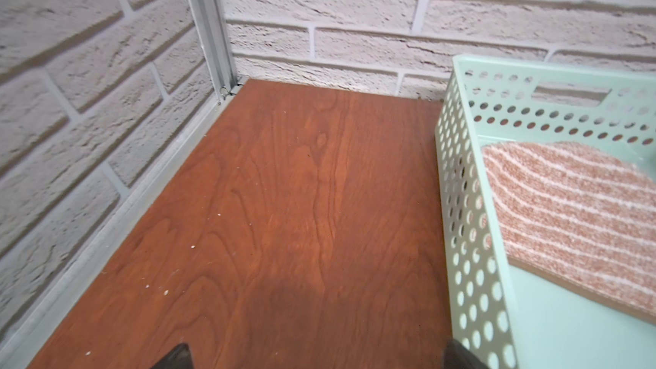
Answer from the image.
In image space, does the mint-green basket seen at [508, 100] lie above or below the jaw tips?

above

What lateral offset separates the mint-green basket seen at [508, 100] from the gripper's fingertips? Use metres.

0.213 to the right

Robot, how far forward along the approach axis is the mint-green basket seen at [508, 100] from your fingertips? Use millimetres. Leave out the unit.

243

